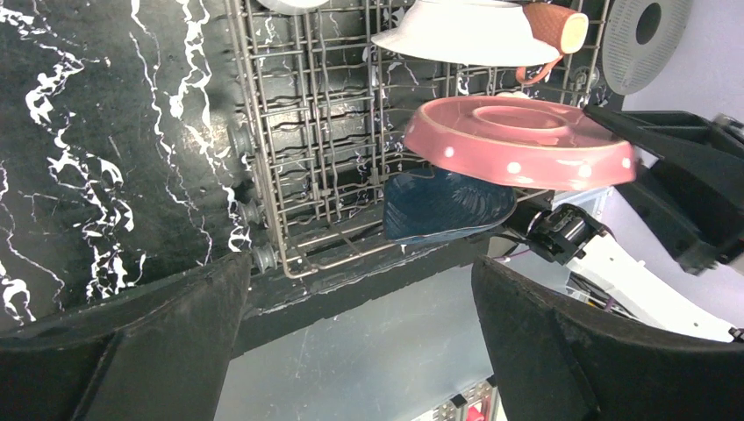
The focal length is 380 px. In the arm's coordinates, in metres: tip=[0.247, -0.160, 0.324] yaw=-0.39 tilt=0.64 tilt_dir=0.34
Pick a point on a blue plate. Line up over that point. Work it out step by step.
Blue plate: at (445, 205)
Where the gripper would land: (219, 114)
Gap right in the image: about 0.234 m
Gap up in the image: about -0.120 m
Image right, in the arm's axes = (cos(yaw), sin(yaw)) = (cos(-0.39), sin(-0.39)) = (0.925, -0.380)
Image up, in the arm's axes = (-sin(yaw), cos(yaw)) = (0.380, 0.925)
Move = gap right * image right + gap up * image up = 0.234 * (0.925, -0.380) + (-0.120) * (0.380, 0.925) = (0.171, -0.200) m
New position = tip + move = (0.247, -0.160) + (0.171, -0.200) = (0.418, -0.360) m
Distance to move = sqrt(0.171^2 + (-0.200)^2) = 0.263 m
Lined up to begin with (within 0.02 m)? 0.263 >= 0.02, so no
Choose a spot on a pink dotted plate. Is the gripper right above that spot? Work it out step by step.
Pink dotted plate: at (518, 142)
Where the gripper would land: (219, 114)
Gap right in the image: about 0.159 m
Gap up in the image: about 0.009 m (measured in the arm's xy plane; from this camera angle, the point appears below the landing spot)
Image right, in the arm's axes = (cos(yaw), sin(yaw)) = (cos(-0.39), sin(-0.39)) = (0.925, -0.380)
Image up, in the arm's axes = (-sin(yaw), cos(yaw)) = (0.380, 0.925)
Move = gap right * image right + gap up * image up = 0.159 * (0.925, -0.380) + 0.009 * (0.380, 0.925) = (0.150, -0.052) m
New position = tip + move = (0.247, -0.160) + (0.150, -0.052) = (0.397, -0.212) m
Distance to move = sqrt(0.150^2 + (-0.052)^2) = 0.159 m
Lined up (within 0.02 m)? 0.159 >= 0.02, so no
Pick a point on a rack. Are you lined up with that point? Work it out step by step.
Rack: at (332, 96)
Where the gripper would land: (219, 114)
Gap right in the image: about 0.124 m
Gap up in the image: about 0.009 m
Image right, in the arm's axes = (cos(yaw), sin(yaw)) = (cos(-0.39), sin(-0.39)) = (0.925, -0.380)
Image up, in the arm's axes = (-sin(yaw), cos(yaw)) = (0.380, 0.925)
Move = gap right * image right + gap up * image up = 0.124 * (0.925, -0.380) + 0.009 * (0.380, 0.925) = (0.118, -0.039) m
New position = tip + move = (0.247, -0.160) + (0.118, -0.039) = (0.365, -0.199) m
Distance to move = sqrt(0.118^2 + (-0.039)^2) = 0.124 m
Lined up (within 0.02 m)? 0.124 >= 0.02, so no
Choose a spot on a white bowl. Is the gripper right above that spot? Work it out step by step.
White bowl: at (453, 31)
Where the gripper would land: (219, 114)
Gap right in the image: about 0.182 m
Gap up in the image: about 0.078 m
Image right, in the arm's axes = (cos(yaw), sin(yaw)) = (cos(-0.39), sin(-0.39)) = (0.925, -0.380)
Image up, in the arm's axes = (-sin(yaw), cos(yaw)) = (0.380, 0.925)
Move = gap right * image right + gap up * image up = 0.182 * (0.925, -0.380) + 0.078 * (0.380, 0.925) = (0.198, 0.003) m
New position = tip + move = (0.247, -0.160) + (0.198, 0.003) = (0.445, -0.157) m
Distance to move = sqrt(0.198^2 + 0.003^2) = 0.198 m
Lined up (within 0.02 m)? 0.198 >= 0.02, so no
